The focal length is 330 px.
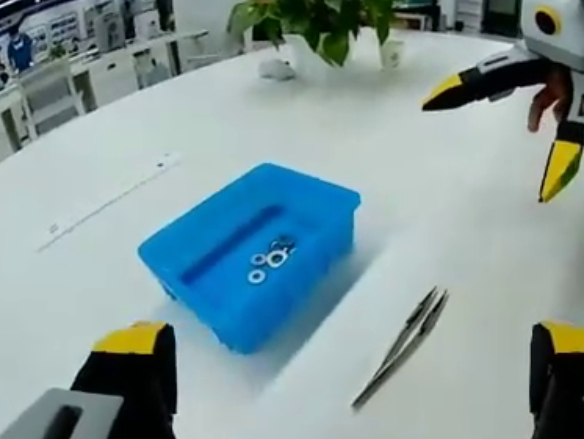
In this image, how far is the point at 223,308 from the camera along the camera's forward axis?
0.265 meters

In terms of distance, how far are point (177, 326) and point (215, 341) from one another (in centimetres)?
3.8

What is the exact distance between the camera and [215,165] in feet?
1.537

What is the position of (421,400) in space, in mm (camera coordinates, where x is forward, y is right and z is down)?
(183, 79, 123)

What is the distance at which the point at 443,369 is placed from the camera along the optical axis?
0.645 ft

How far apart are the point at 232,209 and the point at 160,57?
12.679 ft

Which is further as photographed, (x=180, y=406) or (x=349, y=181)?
(x=349, y=181)

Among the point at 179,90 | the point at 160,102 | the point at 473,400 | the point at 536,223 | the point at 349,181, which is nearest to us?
the point at 473,400

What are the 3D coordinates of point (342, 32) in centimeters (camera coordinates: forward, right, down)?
(59.0, 9.1, -38.0)

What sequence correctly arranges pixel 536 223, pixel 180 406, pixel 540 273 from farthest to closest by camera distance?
pixel 536 223, pixel 540 273, pixel 180 406

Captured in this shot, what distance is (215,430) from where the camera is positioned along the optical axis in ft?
0.608

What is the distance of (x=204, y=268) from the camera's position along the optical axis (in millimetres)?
303

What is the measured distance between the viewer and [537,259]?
25.0 cm

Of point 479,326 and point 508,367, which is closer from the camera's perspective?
point 508,367

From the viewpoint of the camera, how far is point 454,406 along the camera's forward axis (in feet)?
0.566

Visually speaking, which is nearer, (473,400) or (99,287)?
(473,400)

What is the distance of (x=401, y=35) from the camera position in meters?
1.380

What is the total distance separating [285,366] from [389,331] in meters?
0.080

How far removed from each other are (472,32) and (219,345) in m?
6.417

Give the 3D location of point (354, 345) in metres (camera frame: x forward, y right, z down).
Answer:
(0.227, 0.042, 0.093)

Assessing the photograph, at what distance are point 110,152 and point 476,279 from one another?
0.626 metres

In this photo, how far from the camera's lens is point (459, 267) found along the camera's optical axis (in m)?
0.265

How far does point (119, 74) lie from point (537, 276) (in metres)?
2.763
